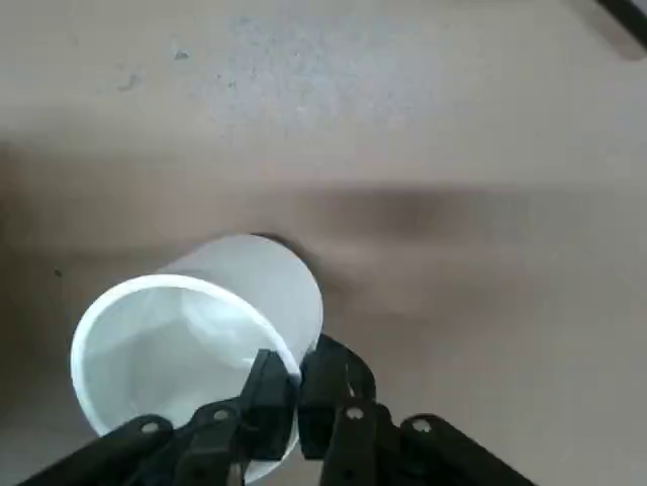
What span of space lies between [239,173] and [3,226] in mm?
162

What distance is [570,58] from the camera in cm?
19.6

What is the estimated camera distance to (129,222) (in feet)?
0.790

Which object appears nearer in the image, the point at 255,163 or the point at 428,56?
the point at 428,56

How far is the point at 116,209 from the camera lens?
24.0 cm

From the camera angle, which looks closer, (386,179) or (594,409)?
(386,179)

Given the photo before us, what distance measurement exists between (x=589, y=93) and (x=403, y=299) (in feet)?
0.478

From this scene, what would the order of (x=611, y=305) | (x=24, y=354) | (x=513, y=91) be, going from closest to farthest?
(x=513, y=91), (x=611, y=305), (x=24, y=354)

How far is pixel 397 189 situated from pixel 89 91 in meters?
0.186

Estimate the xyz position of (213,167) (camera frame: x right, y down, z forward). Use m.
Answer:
(-0.066, -0.046, 0.227)

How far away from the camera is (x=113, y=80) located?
221 millimetres

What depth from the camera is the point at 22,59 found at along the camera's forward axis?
223 millimetres

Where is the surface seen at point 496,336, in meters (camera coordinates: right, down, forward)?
(0.103, 0.054, 0.235)

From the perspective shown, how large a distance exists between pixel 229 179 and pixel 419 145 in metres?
0.109

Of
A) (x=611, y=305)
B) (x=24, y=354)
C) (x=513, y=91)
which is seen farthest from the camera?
(x=24, y=354)

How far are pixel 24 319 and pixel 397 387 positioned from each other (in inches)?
10.10

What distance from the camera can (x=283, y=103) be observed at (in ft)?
0.705

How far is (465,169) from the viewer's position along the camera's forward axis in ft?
0.701

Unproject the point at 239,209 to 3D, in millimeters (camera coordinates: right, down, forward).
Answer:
(-52, -23, 232)

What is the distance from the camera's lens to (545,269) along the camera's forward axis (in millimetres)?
223

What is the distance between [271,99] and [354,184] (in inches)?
2.57

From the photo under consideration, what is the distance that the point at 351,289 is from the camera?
23.7 centimetres

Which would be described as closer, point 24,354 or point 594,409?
point 594,409
